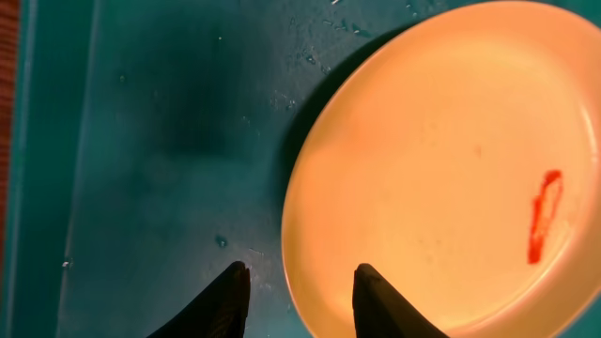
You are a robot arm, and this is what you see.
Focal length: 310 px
From where this photo was taken, how far away is the spot at pixel (541,136)? (Unit: centimeters) Answer: roughly 15.7 cm
What distance separates the spot at pixel (314,96) from the camera? (Unit: centimeters) Answer: roughly 13.6 cm
Need the farther of the spot at pixel (564,261) and the spot at pixel (221,210) from the camera. Answer: the spot at pixel (564,261)
